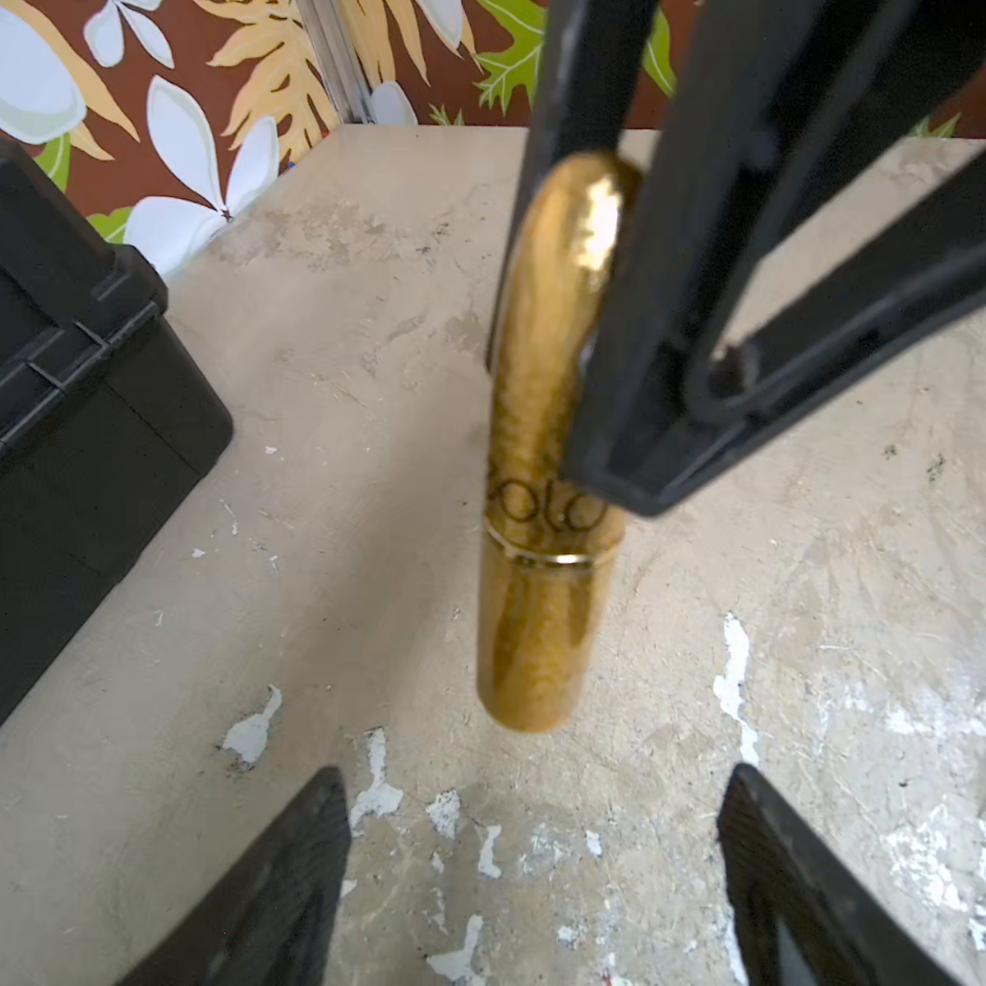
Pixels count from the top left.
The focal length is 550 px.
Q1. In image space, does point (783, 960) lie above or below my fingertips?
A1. Below.

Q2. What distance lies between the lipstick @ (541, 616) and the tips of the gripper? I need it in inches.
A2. Roughly 1.6 inches.

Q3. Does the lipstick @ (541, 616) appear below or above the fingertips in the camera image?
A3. Above.

